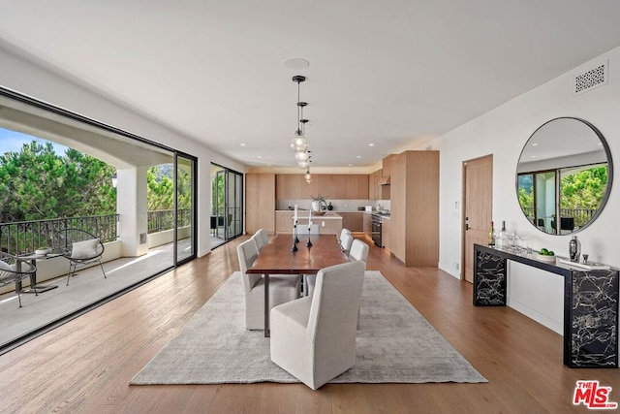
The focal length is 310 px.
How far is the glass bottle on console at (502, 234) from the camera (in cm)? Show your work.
Endpoints: (502, 220), (502, 247)
Real size ≈ 32.3 cm
Size in the image = 247 - 220 = 27 px
Distance from the camera = focal length × real size / size in the image = 310 × 32.3 / 27 = 370.9 cm
